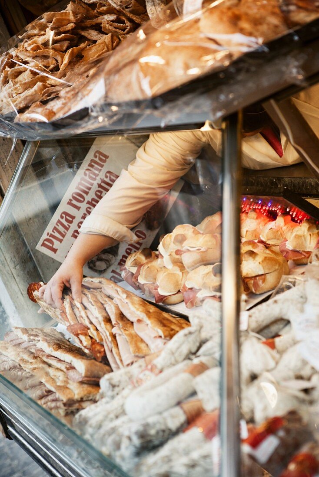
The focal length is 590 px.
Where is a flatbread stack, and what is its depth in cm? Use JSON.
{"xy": [114, 322], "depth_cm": 134.4}
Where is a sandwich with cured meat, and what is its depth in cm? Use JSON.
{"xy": [142, 315], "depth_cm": 133.0}
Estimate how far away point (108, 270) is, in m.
1.51
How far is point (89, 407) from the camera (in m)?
1.19
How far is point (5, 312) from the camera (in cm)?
170.8
